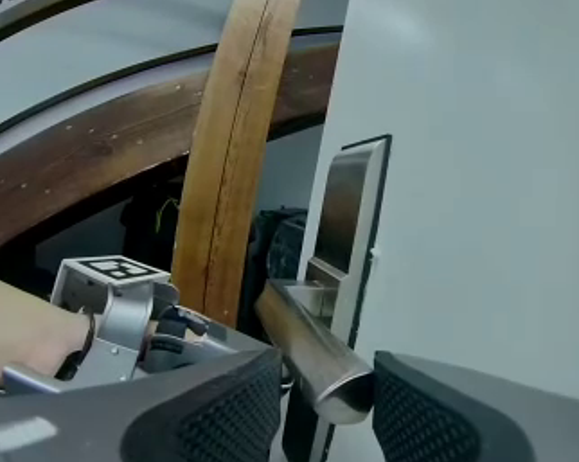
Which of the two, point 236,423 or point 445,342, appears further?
point 445,342

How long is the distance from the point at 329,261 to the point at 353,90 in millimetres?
175

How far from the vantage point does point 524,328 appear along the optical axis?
0.278 ft

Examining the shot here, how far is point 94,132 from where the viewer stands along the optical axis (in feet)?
1.981

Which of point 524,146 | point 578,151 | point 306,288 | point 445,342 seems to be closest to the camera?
point 578,151

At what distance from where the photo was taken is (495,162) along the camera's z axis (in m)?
0.107

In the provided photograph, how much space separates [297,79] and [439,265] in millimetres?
796

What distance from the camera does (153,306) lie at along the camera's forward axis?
0.196m

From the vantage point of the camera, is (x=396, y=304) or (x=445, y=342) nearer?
(x=445, y=342)

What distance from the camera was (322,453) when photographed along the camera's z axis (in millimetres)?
198

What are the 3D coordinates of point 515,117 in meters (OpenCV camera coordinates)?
(0.107, -0.055, 0.097)

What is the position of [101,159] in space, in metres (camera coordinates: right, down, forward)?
(-0.474, -0.174, 0.622)

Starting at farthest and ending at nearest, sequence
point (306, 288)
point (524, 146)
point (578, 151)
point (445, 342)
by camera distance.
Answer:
1. point (306, 288)
2. point (445, 342)
3. point (524, 146)
4. point (578, 151)

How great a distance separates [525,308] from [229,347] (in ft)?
0.604

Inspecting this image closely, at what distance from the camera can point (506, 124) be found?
102 millimetres

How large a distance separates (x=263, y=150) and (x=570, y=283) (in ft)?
1.967

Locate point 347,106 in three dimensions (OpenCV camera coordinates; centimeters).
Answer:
(5.7, -12.7, 25.7)

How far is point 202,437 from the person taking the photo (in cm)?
6.8

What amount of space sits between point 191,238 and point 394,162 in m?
0.491

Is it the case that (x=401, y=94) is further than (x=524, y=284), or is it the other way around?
(x=401, y=94)

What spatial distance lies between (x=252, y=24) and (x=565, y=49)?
662 millimetres

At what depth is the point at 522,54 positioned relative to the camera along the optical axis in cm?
9.1

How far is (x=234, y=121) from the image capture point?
0.575m
